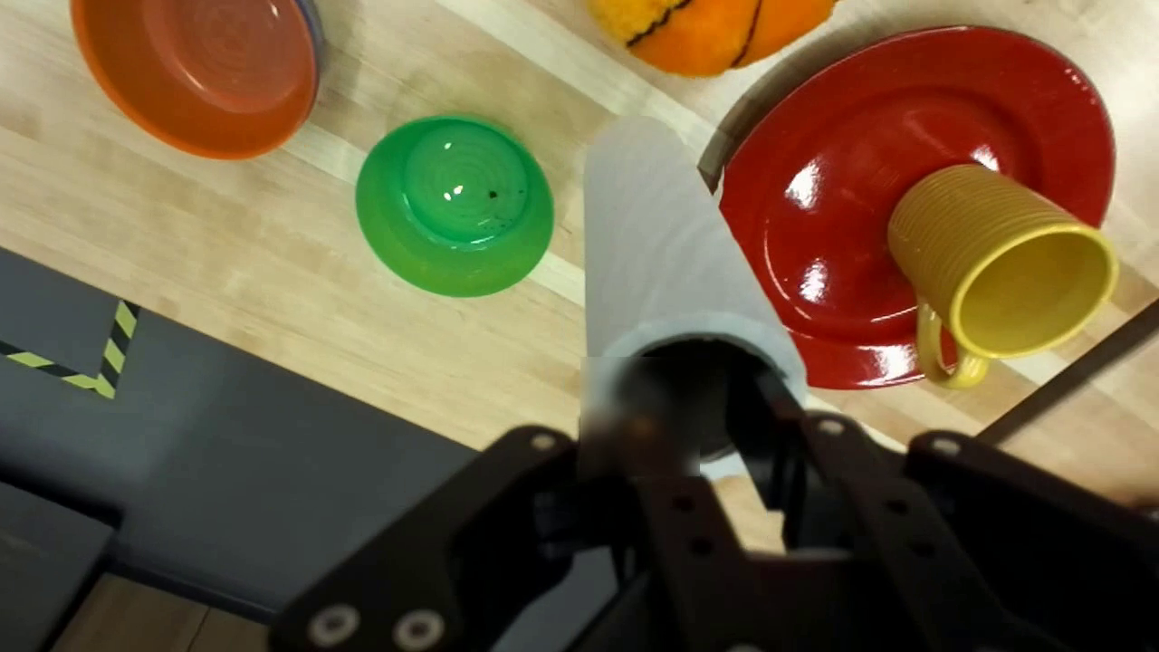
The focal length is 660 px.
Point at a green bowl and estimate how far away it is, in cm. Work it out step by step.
Pixel: (453, 275)
Edges: (356, 206), (553, 206)
Size in the image = 553 - 356 = 197 px
Physical size ≈ 11.8 cm
Depth = focal length · physical size / size in the image = 660 · 11.8 / 197 = 39.5 cm
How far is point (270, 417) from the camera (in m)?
1.87
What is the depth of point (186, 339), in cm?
172.3
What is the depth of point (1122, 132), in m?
0.41
